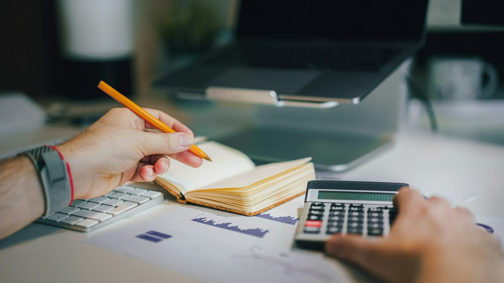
Q: Depth of the white keyboard at x=103, y=209 from the viewer?
A: roughly 23.5 inches
Q: Is the metal laptop stand at x=315, y=125 in front of the open notebook at x=237, y=181, as seen from the camera?
A: no
Q: Guess how far the cork-colored notebook cover at x=222, y=208 is from the lens.
A: roughly 23.8 inches
Q: Which has the lower depth value, point x=217, y=204 or point x=386, y=27?
A: point x=217, y=204
